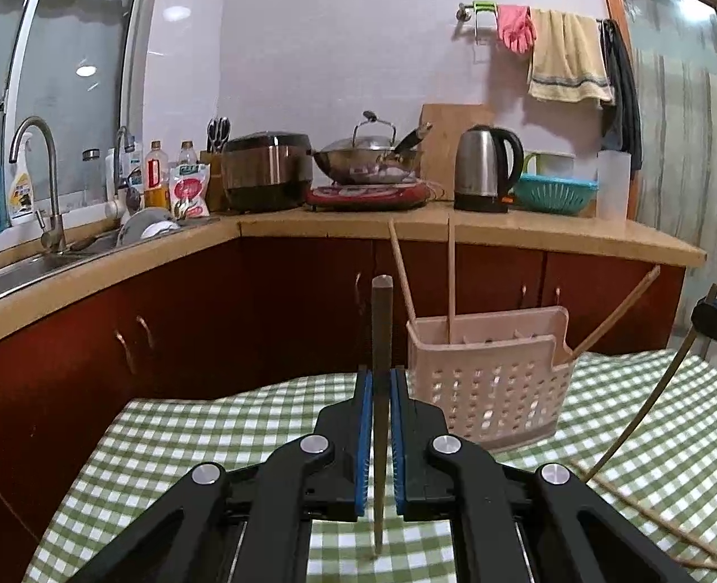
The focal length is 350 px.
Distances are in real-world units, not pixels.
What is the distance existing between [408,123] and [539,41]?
1.850 ft

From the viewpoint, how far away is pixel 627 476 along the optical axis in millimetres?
251

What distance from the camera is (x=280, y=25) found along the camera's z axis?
3.720 ft

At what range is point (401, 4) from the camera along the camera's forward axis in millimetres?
969

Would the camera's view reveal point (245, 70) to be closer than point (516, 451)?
No

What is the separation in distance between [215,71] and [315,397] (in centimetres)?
154.4

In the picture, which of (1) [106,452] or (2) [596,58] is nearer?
(1) [106,452]

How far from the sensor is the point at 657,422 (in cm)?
31.0

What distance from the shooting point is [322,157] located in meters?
0.890

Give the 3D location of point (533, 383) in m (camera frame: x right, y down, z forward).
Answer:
(0.171, 0.091, 0.303)

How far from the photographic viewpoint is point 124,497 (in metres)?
0.259

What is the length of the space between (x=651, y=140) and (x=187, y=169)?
1.813m

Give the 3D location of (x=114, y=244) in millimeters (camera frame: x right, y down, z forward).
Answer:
(-592, -111, 685)

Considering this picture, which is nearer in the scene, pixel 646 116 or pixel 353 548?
pixel 353 548

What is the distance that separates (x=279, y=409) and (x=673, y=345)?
1.783 meters

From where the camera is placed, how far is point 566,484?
0.055 m

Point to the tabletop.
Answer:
[185, 463]

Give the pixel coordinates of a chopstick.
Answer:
(382, 322)

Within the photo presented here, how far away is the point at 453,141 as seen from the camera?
106.2cm
